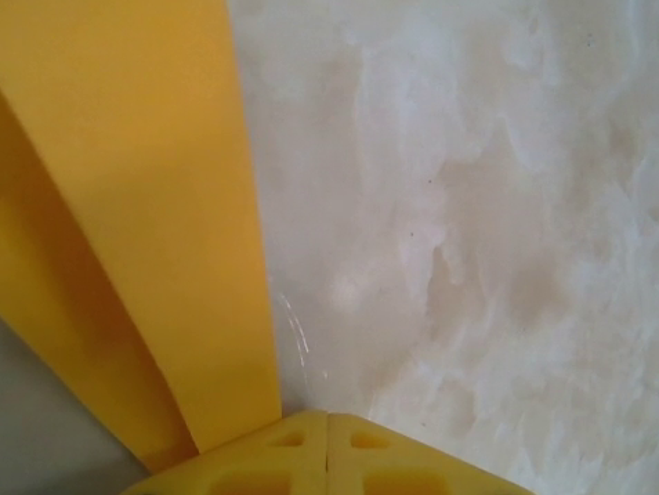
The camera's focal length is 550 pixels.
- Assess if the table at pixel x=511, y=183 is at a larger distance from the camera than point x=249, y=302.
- yes
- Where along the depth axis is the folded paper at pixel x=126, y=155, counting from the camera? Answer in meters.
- 0.055 metres
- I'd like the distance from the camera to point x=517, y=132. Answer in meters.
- 0.133 metres
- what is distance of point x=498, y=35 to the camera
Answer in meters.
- 0.126 metres
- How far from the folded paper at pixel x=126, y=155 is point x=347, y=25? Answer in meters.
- 0.055 metres
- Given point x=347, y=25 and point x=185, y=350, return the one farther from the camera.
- point x=347, y=25
